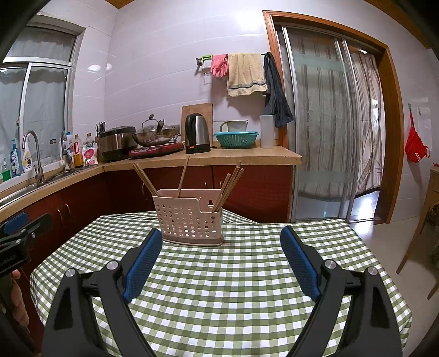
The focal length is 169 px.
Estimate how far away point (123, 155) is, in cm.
102.0
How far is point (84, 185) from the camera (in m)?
0.73
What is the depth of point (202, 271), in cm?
35.2
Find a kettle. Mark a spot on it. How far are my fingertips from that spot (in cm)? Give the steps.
Where the fingertips would meet: pixel (222, 231), depth ≈ 12.9 cm
Kettle: pixel (197, 133), depth ≈ 90.2 cm
Forward = object depth - fingertip depth = 90.2 - 12.9 = 77.3 cm
Right of the fingertips ≈ -13.3 cm
Down from the fingertips ≈ -32.2 cm
Distance = √(forward² + right² + down²) = √(77.3² + (-13.3)² + (-32.2)²) = 84.8 cm
